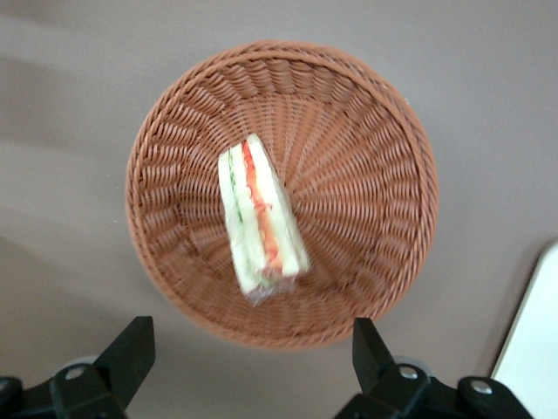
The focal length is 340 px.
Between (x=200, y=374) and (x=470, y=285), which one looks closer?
(x=470, y=285)

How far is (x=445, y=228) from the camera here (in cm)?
36.6

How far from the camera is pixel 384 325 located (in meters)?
0.393

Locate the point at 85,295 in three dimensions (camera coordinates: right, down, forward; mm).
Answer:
(-238, 98, 407)

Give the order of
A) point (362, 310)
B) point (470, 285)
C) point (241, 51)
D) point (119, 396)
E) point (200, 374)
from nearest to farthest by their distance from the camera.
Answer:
point (119, 396), point (241, 51), point (362, 310), point (470, 285), point (200, 374)

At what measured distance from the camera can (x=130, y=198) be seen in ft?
1.067

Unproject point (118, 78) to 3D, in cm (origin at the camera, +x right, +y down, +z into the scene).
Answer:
(-17.2, -14.3, 35.3)

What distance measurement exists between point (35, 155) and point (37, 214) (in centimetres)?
6.7

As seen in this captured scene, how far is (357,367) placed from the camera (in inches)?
5.33

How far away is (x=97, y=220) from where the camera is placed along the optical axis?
0.387m

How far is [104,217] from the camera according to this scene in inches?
15.17

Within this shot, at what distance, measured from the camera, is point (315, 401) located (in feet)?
1.373

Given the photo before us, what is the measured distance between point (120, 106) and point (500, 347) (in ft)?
1.660

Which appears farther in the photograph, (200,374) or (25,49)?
(200,374)

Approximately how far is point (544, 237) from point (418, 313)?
6.14 inches

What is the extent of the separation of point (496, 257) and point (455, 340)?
0.349 ft

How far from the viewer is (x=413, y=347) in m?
0.397

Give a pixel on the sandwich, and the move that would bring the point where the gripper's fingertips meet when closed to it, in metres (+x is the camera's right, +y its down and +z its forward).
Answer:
(260, 218), offset (-0.005, -0.049, 0.115)
